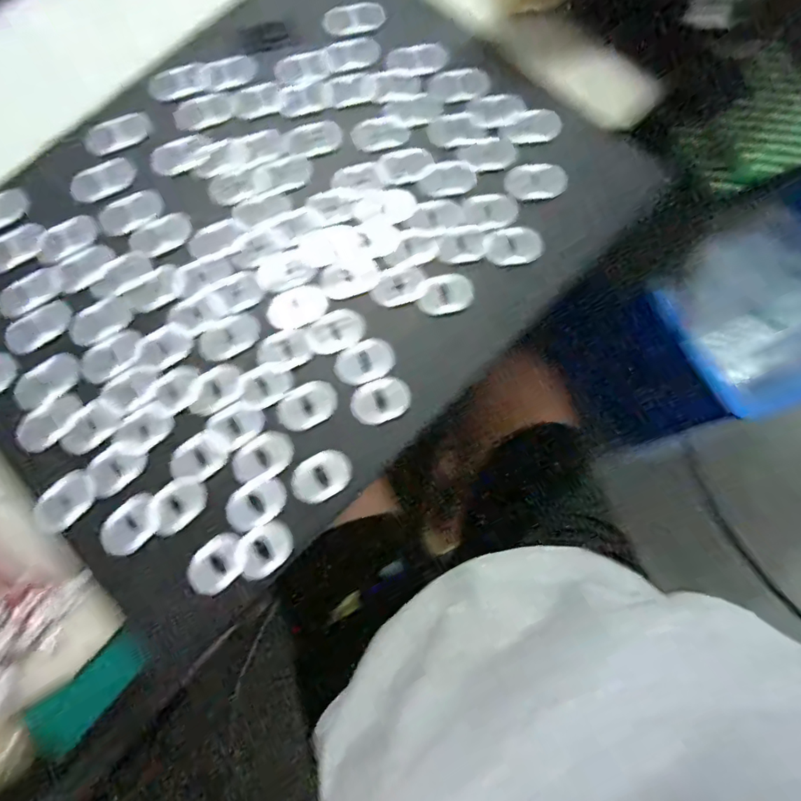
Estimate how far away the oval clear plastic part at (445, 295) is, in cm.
35.5
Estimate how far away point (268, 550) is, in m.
0.322
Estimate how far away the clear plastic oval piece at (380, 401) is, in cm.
34.0
